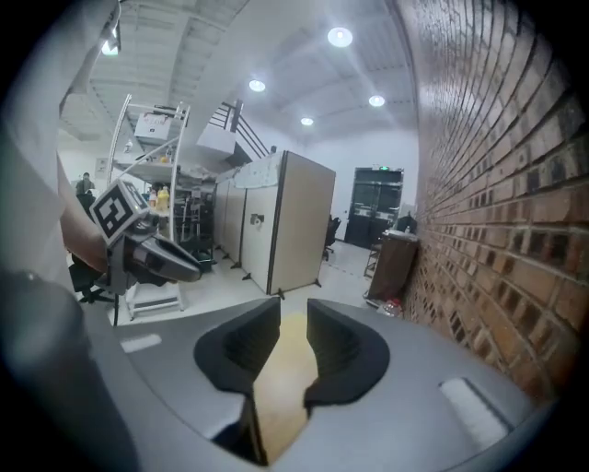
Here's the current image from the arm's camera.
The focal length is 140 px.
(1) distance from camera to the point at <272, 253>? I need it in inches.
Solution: Roughly 64.9 in.
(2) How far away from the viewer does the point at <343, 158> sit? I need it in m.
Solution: 5.186 m or so.
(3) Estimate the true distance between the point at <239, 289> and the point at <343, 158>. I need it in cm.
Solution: roughly 582.5 cm
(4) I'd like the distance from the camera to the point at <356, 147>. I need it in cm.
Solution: 486.3 cm or so.
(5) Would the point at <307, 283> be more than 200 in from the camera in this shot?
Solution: Nope
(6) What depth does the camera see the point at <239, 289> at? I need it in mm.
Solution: Around 1782 mm.
